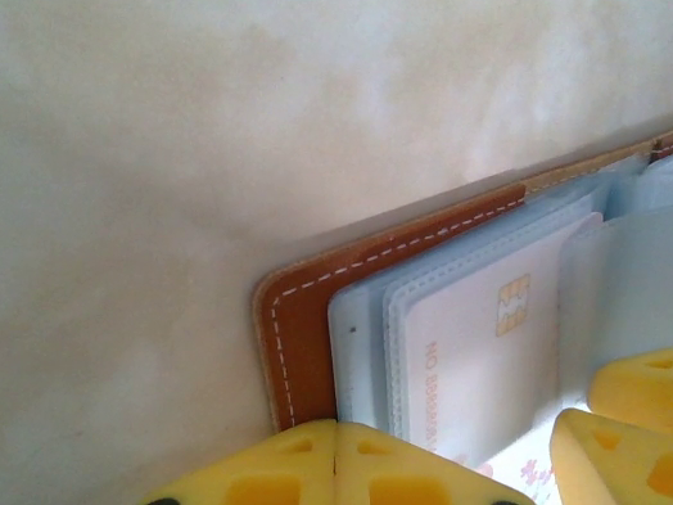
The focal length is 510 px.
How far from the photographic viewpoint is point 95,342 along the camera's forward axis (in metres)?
0.066

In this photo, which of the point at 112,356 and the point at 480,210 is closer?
the point at 112,356

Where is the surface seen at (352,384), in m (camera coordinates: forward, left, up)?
(0.085, -0.003, -0.022)

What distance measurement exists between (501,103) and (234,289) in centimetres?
5.8

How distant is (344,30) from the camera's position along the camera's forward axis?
70mm

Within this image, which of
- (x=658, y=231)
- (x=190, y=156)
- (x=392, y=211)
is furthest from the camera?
(x=658, y=231)

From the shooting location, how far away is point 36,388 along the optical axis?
6.3cm

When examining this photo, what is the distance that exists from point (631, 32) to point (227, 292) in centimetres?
9.8

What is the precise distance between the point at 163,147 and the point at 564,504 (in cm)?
10.6

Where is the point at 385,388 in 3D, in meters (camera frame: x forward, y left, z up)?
(0.088, -0.009, -0.024)

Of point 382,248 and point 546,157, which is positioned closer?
point 382,248

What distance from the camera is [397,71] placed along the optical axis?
0.253ft

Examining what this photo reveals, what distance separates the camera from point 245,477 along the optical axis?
2.73 inches

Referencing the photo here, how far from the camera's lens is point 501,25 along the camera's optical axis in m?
0.085

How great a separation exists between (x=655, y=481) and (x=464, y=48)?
3.27 inches

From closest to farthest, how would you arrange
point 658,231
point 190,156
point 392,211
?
point 190,156, point 392,211, point 658,231

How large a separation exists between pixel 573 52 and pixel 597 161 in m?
0.026

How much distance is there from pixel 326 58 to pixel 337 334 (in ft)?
0.136

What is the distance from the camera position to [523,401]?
11.2cm

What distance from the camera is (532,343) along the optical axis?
10.6 cm

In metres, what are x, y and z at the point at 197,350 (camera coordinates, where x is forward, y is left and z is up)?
(0.074, 0.021, -0.015)

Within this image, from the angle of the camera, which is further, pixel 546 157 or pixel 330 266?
pixel 546 157

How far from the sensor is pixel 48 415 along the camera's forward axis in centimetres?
6.5
